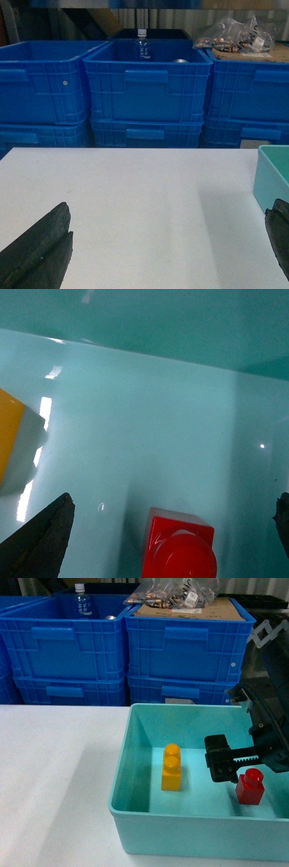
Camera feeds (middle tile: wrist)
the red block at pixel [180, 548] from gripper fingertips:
2 centimeters
